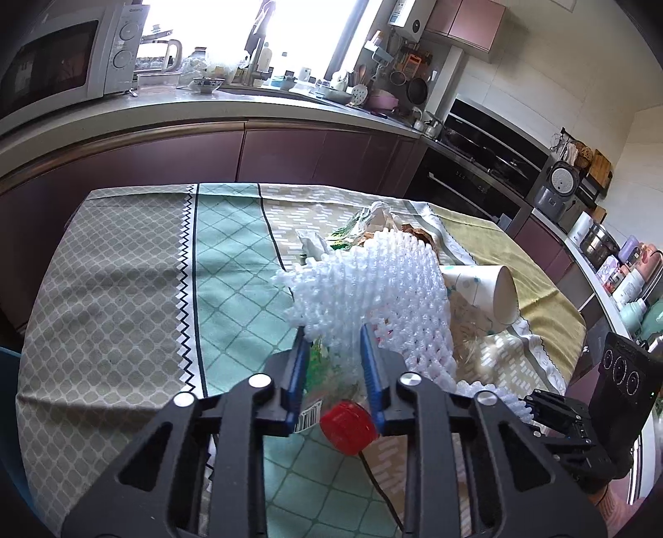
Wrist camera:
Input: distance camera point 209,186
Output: It's 29.2cm away.
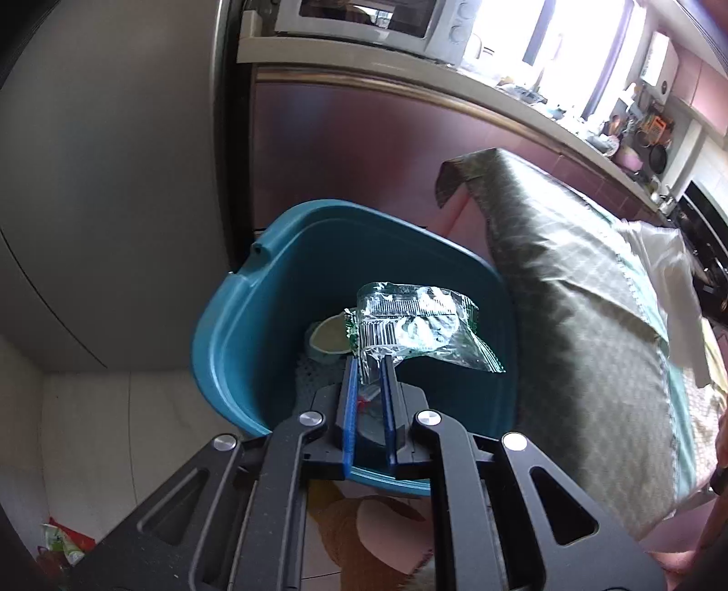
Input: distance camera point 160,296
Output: It's 45.1cm away.
